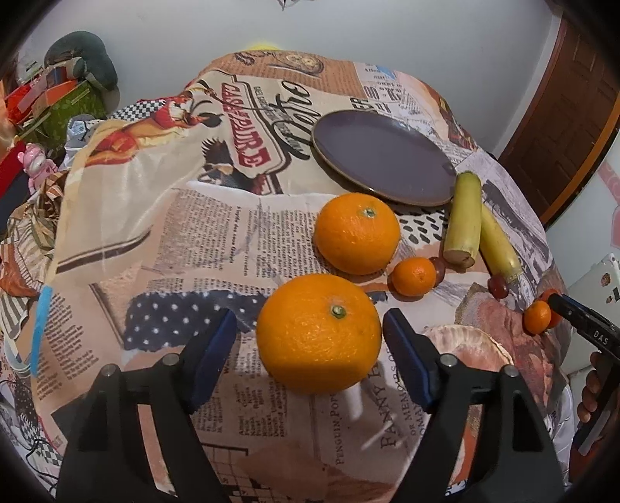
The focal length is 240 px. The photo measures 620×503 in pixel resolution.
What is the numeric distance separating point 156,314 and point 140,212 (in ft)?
0.368

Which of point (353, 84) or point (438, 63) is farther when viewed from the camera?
point (438, 63)

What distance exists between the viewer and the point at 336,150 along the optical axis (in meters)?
0.254

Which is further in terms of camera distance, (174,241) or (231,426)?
(174,241)

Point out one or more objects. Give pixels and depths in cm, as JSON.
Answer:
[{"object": "big orange", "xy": [318, 332], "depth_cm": 9.8}, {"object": "empty dark plate", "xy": [381, 155], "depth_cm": 27.7}, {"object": "small mandarin", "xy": [413, 271], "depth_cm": 15.6}]

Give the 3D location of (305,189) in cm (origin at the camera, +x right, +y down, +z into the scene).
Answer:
(-0.5, -5.8, 22.3)

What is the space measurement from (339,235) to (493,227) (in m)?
0.188

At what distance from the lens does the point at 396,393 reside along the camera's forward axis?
0.119m

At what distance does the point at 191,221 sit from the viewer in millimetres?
174

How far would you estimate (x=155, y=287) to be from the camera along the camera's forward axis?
0.142 metres

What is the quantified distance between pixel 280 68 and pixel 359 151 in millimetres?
316

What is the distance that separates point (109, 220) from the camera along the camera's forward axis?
0.557 ft

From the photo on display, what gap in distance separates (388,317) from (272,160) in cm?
20.0

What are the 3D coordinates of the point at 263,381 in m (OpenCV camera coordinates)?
(-0.027, 0.075, 0.119)

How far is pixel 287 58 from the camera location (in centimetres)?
43.0

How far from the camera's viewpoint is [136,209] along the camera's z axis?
0.183 metres

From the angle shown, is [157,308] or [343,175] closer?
[157,308]

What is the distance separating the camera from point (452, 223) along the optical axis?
19.4 centimetres
